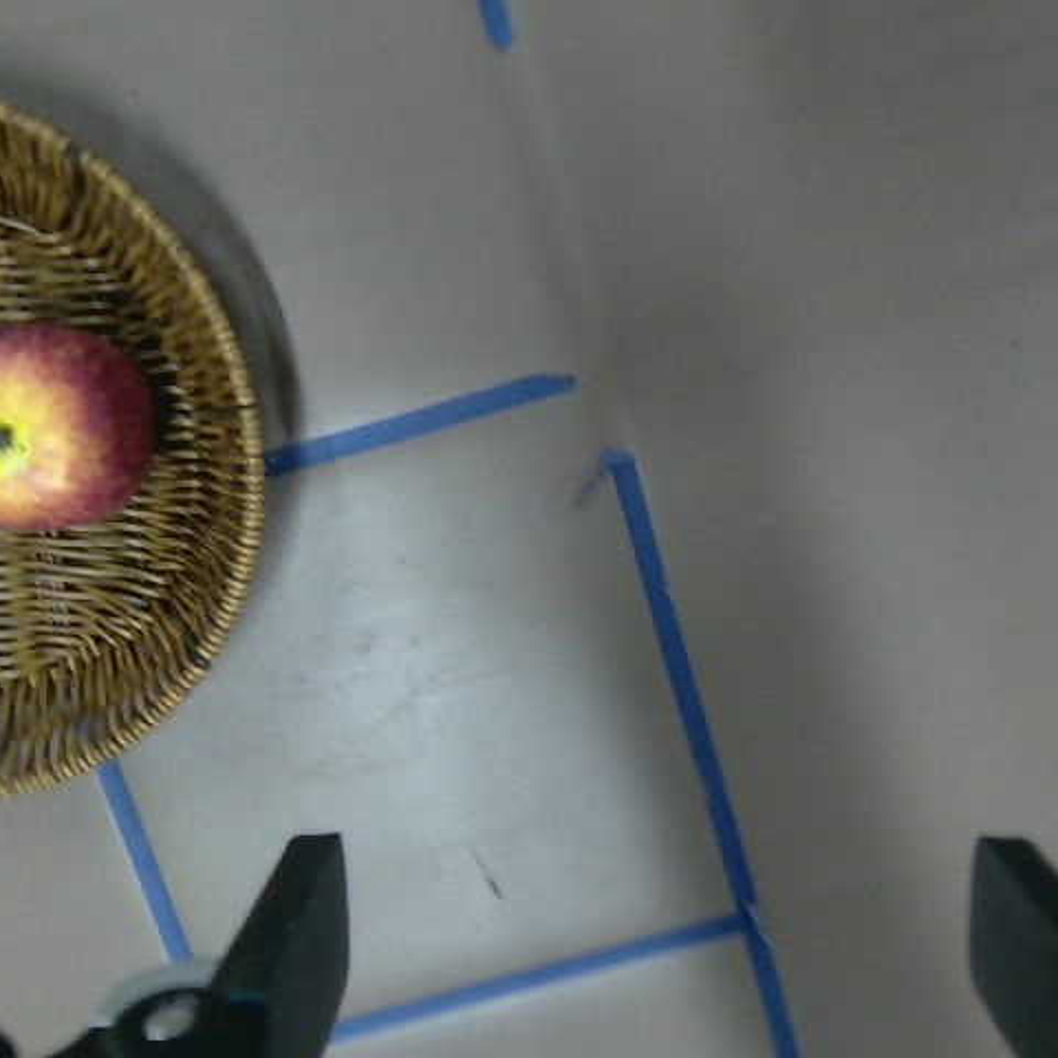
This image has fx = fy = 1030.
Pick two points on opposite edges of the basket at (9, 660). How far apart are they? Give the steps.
True size ~ 22.7 cm
Opposite edges: (52, 128), (52, 783)
Size in pixels = 783 - 128 = 655 px
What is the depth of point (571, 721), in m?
0.417
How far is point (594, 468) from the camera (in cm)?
39.8
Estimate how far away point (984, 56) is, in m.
0.371
